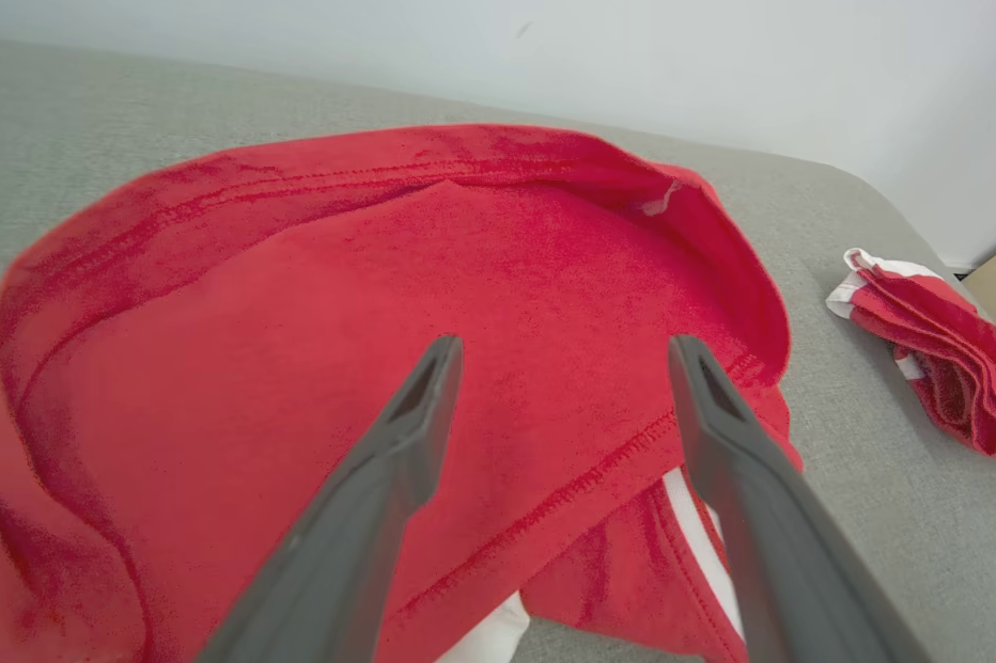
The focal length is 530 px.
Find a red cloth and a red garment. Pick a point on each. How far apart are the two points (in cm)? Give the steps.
Red cloth: at (981, 379), depth ~ 28.9 cm
Red garment: at (192, 436), depth ~ 14.4 cm
Offset across the image ~ 34.3 cm
Depth offset = 28.9 - 14.4 = 14.5 cm
Straight-line distance = sqrt(offset across the image**2 + depth offset**2) = sqrt(34.3**2 + 14.5**2) = 37.2 cm
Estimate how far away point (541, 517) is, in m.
0.157
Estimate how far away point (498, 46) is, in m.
0.484
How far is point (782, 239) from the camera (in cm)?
40.9
